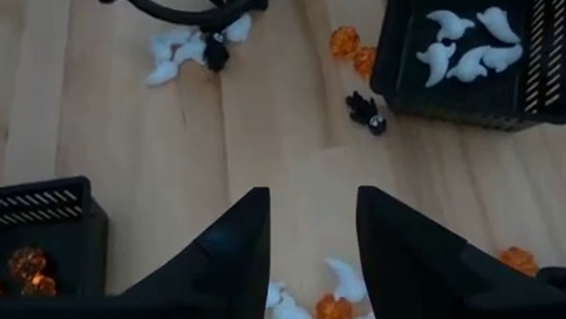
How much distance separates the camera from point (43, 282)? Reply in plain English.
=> The camera is separated from point (43, 282) by 302 mm.
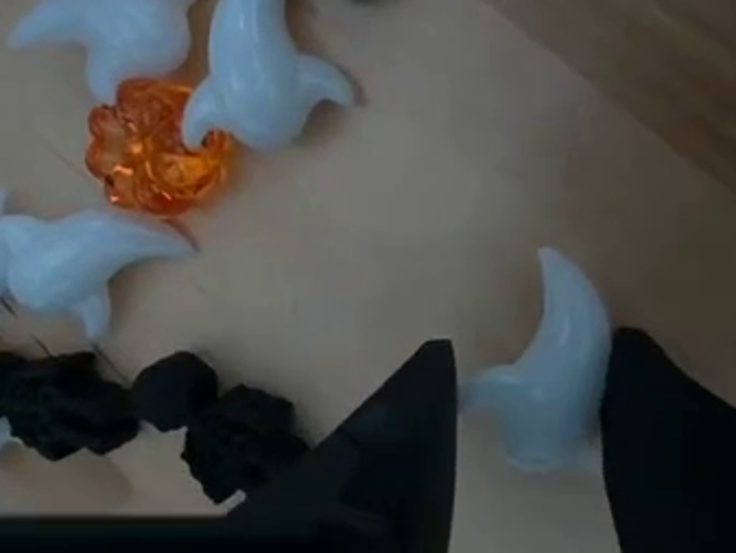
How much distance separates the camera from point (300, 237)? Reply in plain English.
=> The camera is separated from point (300, 237) by 120 mm.
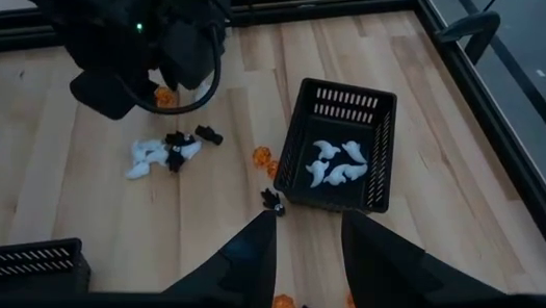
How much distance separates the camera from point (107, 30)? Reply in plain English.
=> The camera is separated from point (107, 30) by 250 mm.
